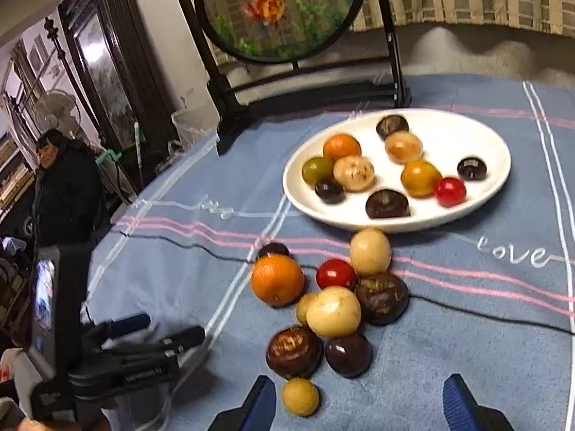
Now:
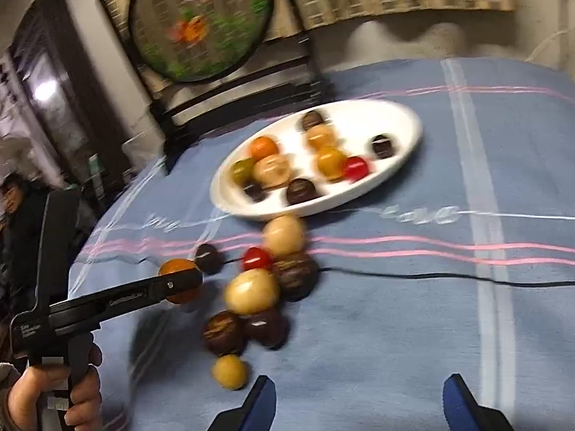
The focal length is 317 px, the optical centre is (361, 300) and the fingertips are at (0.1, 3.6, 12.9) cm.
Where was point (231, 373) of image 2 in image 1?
[303, 400]
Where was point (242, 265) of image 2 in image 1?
[316, 275]
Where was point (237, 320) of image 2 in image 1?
[312, 340]
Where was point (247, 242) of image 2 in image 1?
[319, 248]
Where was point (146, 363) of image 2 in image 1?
[193, 367]
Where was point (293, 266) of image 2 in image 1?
[383, 290]
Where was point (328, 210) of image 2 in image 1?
[417, 231]
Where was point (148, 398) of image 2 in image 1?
[193, 408]
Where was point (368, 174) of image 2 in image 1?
[465, 200]
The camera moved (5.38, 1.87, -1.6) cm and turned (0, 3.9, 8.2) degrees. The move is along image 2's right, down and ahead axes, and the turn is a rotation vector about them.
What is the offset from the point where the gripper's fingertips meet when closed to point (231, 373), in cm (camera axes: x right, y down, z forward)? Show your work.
Same point in image 1: (303, 400)
Lens distortion: too large to triangulate
Estimated depth ≈ 21.6 cm
Right of the camera ≈ -9.6 cm
Down from the camera ≈ 5.4 cm
From the fingertips = (right, down, depth) - fingertips = (-9.6, 5.4, 21.6) - (0.1, 3.6, 12.9) = (-9.7, 1.8, 8.7) cm
Would the fingertips close on that exact spot? no
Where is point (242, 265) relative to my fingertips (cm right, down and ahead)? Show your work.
Same point in image 1: (316, 275)
Lens distortion: too large to triangulate
Estimated depth ≈ 27.1 cm
Right of the camera ≈ -10.8 cm
Down from the camera ≈ -3.2 cm
From the fingertips = (right, down, depth) - fingertips = (-10.8, -3.2, 27.1) - (0.1, 3.6, 12.9) = (-10.9, -6.8, 14.2) cm
Would the fingertips close on that exact spot? no
